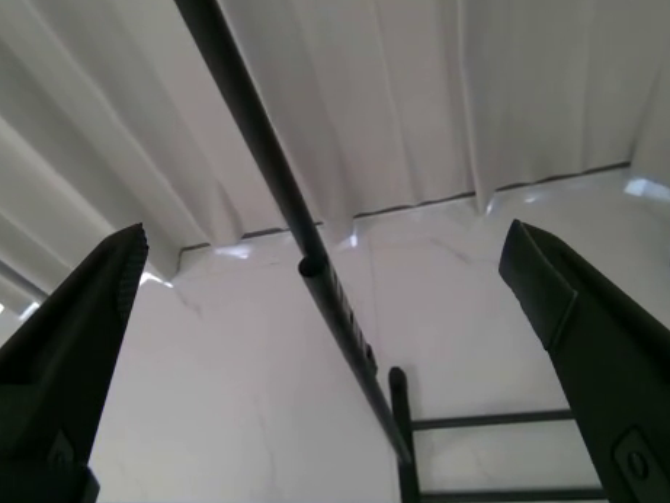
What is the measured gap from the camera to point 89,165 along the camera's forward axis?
1.089 meters

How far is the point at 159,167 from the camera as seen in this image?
1149 mm

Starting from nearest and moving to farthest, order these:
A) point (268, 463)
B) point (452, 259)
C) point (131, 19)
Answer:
point (131, 19)
point (268, 463)
point (452, 259)

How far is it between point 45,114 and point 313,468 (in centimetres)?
96.6

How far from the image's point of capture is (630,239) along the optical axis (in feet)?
3.848

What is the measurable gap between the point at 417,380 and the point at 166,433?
0.619 meters

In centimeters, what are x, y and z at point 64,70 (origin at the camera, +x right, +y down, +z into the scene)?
(-55.5, -37.3, 91.6)

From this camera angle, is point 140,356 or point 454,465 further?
point 140,356

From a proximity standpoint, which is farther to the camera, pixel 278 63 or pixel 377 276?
pixel 377 276

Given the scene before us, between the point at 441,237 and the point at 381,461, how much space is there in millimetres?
582

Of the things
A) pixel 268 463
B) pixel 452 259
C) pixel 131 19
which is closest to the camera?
pixel 131 19

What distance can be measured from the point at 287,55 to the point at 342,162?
334mm

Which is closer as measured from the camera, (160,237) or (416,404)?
(416,404)

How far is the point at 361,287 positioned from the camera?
4.104 feet

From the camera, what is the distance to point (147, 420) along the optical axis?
115.2cm

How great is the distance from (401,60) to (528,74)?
0.944 feet

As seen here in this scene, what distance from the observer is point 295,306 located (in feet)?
4.112

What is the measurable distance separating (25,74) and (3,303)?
0.800m

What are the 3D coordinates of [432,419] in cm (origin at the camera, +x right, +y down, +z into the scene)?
(20.4, 35.7, 102.9)

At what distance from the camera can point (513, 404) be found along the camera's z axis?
1.015 meters

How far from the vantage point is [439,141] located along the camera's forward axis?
3.860ft

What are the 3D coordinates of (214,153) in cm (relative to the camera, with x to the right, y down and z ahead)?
(-29.7, -24.0, 113.7)

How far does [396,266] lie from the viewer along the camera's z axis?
1.264m
